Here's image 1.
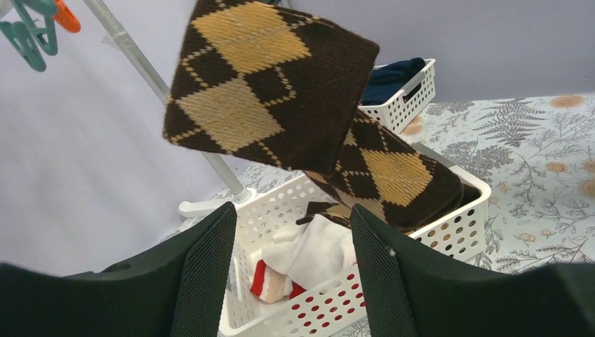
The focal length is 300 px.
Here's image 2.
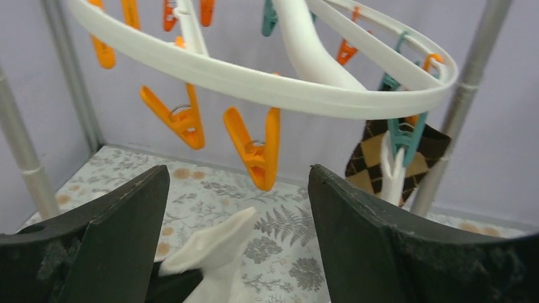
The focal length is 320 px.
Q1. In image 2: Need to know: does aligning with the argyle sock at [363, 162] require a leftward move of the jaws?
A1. No

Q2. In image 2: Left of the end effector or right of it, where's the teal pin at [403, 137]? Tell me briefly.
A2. Should be right.

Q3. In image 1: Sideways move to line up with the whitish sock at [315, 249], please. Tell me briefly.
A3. About 0.9 inches to the right.

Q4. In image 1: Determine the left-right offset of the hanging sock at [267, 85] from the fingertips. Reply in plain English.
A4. 0.5 inches to the left to line up with the hanging sock at [267, 85].

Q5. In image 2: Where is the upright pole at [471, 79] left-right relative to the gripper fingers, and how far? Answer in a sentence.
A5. It comes to 10.0 inches to the right.

